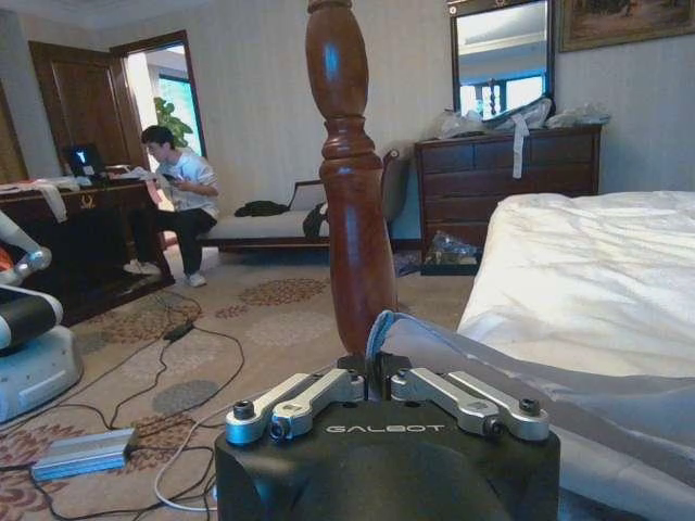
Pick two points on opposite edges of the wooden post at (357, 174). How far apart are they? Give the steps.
True span ≈ 8.3 cm
Edge pixels: (322, 179), (380, 172)
Span in pixels = √((380 - 322)² + (179 - 172)²) = 58 px
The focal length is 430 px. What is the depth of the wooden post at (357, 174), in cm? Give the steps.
Distance = focal length · true span / span in pixels = 430 · 8.3 / 58 = 61.5 cm
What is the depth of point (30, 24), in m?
3.66
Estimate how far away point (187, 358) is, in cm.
198.6
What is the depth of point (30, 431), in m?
1.52
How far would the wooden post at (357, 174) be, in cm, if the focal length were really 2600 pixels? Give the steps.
Distance = focal length · true span / span in pixels = 2600 · 8.3 / 58 = 372.1 cm
